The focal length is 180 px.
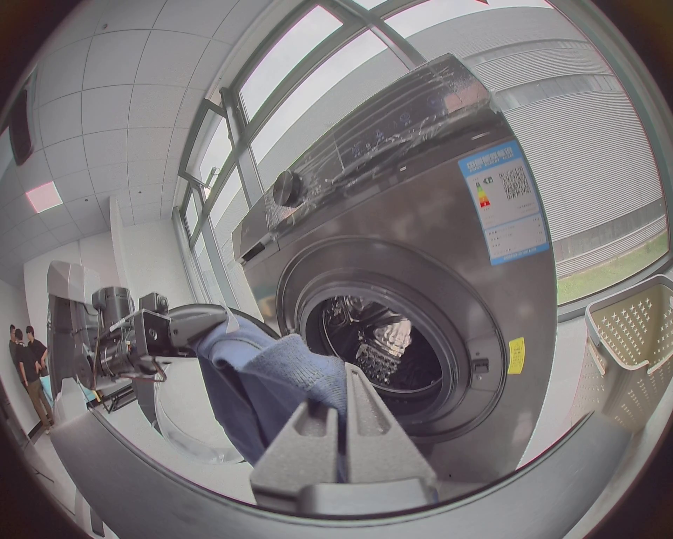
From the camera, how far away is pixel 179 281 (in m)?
2.866

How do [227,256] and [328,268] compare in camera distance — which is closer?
[328,268]

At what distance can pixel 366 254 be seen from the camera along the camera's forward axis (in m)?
0.243

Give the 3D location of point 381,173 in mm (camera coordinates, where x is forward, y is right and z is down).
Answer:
(189, 49, -108)

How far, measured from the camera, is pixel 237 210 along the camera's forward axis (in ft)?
5.844

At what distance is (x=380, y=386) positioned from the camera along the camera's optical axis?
404 millimetres

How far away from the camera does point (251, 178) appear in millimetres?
1410

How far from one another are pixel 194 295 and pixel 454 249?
418.8 cm

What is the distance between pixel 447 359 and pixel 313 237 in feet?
0.865

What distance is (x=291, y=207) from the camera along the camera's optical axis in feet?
0.915

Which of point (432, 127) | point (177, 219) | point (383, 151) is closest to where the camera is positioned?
point (432, 127)

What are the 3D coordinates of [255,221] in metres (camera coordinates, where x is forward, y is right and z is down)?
(0.359, -0.173, -0.099)

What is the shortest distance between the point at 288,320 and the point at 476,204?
1.355 ft

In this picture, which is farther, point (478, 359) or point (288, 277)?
point (288, 277)

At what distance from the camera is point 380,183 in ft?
0.639

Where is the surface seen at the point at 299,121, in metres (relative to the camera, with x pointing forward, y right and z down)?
(1.121, -0.286, -1.101)

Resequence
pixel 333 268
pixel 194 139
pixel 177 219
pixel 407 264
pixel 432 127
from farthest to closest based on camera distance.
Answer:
pixel 177 219, pixel 194 139, pixel 333 268, pixel 407 264, pixel 432 127

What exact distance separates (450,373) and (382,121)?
0.335m

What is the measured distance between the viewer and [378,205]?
0.206 m

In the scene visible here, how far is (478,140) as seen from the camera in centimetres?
12.4

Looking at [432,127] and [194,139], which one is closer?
[432,127]

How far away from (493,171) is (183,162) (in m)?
3.227

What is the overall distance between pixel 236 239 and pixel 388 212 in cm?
39.9
